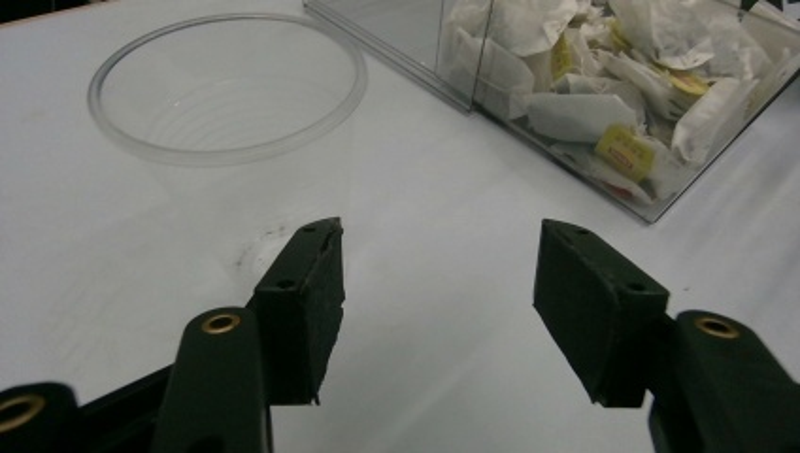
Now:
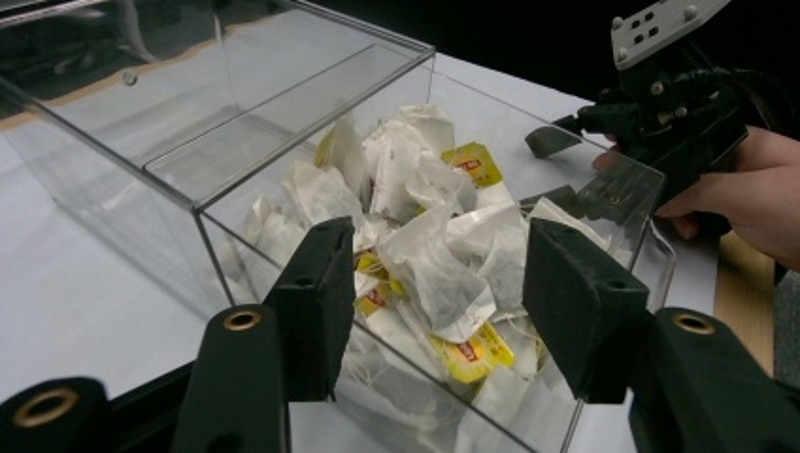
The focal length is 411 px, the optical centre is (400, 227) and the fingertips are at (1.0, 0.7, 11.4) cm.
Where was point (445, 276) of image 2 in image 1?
[672, 22]
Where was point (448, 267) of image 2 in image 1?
[676, 15]
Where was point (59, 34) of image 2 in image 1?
out of view
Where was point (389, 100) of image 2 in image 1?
out of view
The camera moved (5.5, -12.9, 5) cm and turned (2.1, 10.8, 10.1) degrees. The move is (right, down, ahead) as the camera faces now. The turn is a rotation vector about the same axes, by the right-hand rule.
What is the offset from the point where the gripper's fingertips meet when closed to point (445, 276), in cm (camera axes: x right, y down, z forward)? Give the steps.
Same point in image 1: (672, 22)
Lens distortion: small
Without the rotation = (672, 22) rotated by (-2.1, -10.8, -10.1) degrees = (535, 24)
Parallax in y = 24 − 276 = -252 px
Pixels from centre = 24 − 227 = -203 px
Depth = (focal length × move down − pixels from centre × move ahead) ÷ parallax = (411 × (-12.9) − (-203) × 5) ÷ (-252) = (-5301.9 − (-1015)) ÷ (-252) = -4286.9 ÷ (-252) = 17.0 cm
Right of the camera = (x − centre x) × depth ÷ focal length = (445 − 400) × 17.0 ÷ 411 = 1.9 cm
Down from the camera = (y − centre y) × depth ÷ focal length = (276 − 227) × 17.0 ÷ 411 = 2.0 cm
From the fingertips = (right, down, depth) − fingertips = (1.9, 2.0, 17.0) − (1.0, 0.7, 11.4) = (0.9, 1.3, 5.6) cm
Between the fingers? no
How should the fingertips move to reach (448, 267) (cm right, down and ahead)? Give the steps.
Same point in image 1: (676, 15)
Lens distortion: small
Without the rotation = (676, 15) rotated by (-2.1, -10.8, -10.1) degrees = (538, 18)
Parallax in y = 18 − 267 = -249 px
Pixels from centre = 18 − 227 = -209 px
Depth = (focal length × move down − pixels from centre × move ahead) ÷ parallax = (411 × (-12.9) − (-209) × 5) ÷ (-249) = (-5301.9 − (-1045)) ÷ (-249) = -4256.9 ÷ (-249) = 17.1 cm
Right of the camera = (x − centre x) × depth ÷ focal length = (448 − 400) × 17.1 ÷ 411 = 2.0 cm
Down from the camera = (y − centre y) × depth ÷ focal length = (267 − 227) × 17.1 ÷ 411 = 1.7 cm
From the fingertips = (right, down, depth) − fingertips = (2.0, 1.7, 17.1) − (1.0, 0.7, 11.4) = (1.0, 1.0, 5.7) cm
Between the fingers? no
